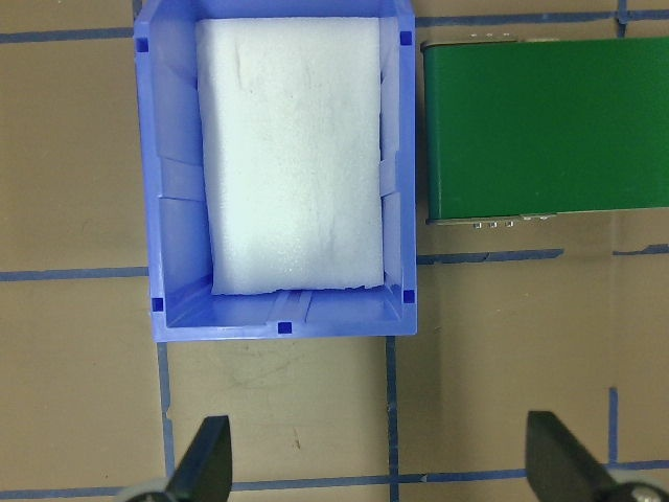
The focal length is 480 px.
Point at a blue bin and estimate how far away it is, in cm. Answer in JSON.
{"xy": [186, 313], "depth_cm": 40.4}
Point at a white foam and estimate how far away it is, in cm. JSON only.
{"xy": [289, 86], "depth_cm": 45.8}
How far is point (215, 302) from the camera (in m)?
0.451
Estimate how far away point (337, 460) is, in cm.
52.6
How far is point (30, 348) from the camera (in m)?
0.509
